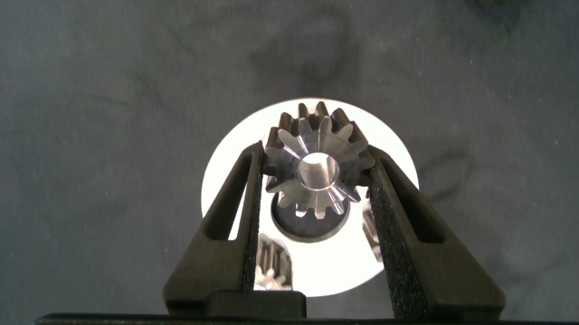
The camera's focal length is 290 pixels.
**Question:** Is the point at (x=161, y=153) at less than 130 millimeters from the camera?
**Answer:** No.

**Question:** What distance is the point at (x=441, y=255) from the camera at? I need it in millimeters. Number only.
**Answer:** 73

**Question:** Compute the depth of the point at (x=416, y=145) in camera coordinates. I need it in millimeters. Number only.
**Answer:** 182

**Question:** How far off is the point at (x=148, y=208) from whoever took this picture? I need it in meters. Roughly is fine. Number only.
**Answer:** 0.19

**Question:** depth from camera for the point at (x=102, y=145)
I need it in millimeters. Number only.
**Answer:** 177

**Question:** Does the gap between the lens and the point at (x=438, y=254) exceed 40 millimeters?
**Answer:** Yes.

